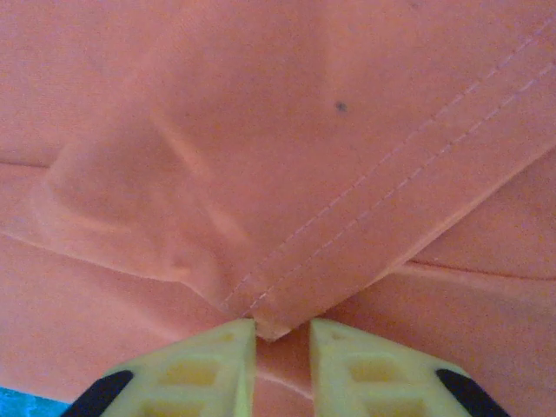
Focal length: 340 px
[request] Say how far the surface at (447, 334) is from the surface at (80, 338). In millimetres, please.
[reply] 132 mm
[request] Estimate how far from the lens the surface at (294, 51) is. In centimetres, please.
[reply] 7.8 cm
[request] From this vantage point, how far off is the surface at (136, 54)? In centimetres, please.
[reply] 9.3 cm
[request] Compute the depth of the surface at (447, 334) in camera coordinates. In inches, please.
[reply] 3.4 in
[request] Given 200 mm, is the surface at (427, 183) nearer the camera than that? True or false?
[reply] true
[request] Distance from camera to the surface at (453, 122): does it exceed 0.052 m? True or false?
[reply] true
